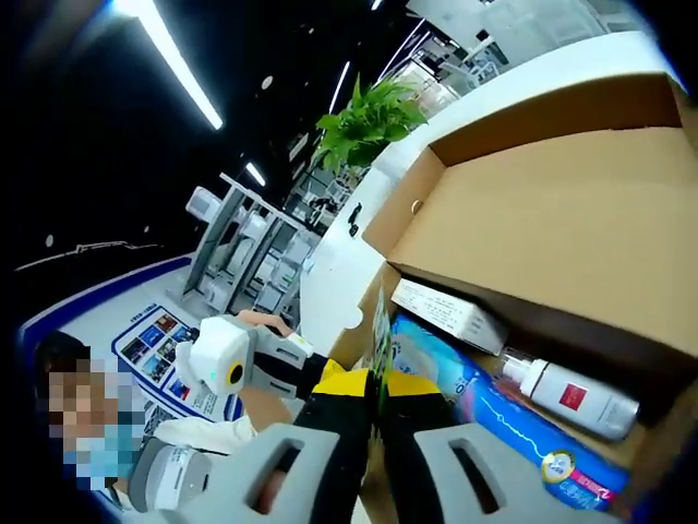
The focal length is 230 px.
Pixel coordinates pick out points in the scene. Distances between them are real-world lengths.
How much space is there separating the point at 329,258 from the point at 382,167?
0.529m

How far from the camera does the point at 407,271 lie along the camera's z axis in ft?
0.758

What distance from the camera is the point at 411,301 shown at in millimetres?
215

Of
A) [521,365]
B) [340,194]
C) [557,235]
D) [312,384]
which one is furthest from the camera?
[340,194]

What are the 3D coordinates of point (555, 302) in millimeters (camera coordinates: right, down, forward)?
(81, 16, 74)

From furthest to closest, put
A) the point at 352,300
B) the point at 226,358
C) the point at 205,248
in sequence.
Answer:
the point at 205,248
the point at 352,300
the point at 226,358

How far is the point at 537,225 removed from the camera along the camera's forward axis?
0.106 m

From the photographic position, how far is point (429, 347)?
17.8 centimetres

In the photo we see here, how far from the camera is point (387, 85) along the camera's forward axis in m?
0.484

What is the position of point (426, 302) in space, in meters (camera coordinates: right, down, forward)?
(0.052, 0.032, 0.195)

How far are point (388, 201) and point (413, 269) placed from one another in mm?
98

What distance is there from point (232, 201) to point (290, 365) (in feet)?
8.126

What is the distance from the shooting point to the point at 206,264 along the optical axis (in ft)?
7.580

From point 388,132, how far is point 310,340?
0.628m

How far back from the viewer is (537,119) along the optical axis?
0.122 meters

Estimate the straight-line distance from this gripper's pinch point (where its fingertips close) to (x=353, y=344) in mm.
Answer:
132

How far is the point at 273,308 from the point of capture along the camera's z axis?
2409 millimetres

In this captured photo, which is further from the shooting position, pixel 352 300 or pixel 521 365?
pixel 352 300

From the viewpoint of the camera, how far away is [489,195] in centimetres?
16.3

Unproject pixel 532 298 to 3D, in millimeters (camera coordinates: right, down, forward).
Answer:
(77, 15, 86)

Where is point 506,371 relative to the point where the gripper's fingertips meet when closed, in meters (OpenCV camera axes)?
(0.090, 0.021, 0.004)

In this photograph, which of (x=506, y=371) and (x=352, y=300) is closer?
(x=506, y=371)

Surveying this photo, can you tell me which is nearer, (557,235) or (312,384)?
(557,235)

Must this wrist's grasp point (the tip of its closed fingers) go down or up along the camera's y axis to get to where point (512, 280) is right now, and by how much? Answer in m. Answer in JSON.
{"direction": "up", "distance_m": 0.048}

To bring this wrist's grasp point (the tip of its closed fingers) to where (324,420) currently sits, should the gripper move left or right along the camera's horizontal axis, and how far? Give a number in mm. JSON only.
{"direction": "left", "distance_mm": 26}

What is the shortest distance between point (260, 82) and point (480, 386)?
11.674 ft

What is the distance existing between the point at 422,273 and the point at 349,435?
15.2 cm
